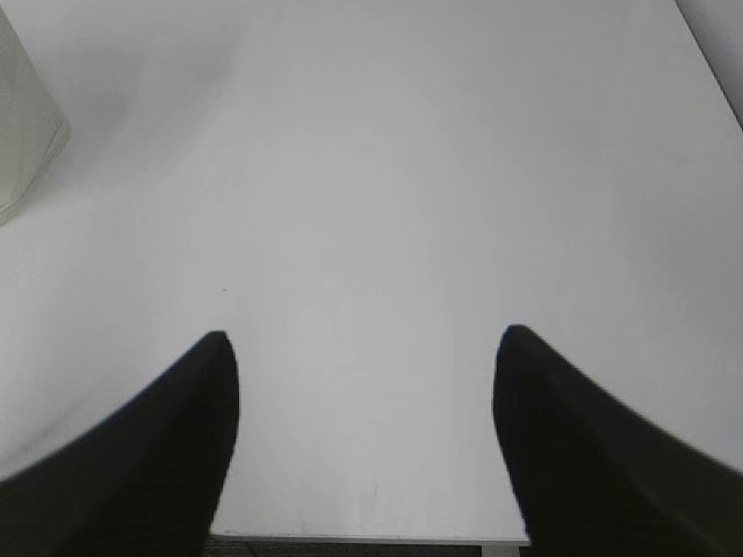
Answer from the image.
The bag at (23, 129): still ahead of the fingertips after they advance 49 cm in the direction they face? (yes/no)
No

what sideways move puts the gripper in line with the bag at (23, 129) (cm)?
For the bag at (23, 129): 22.1 cm left.

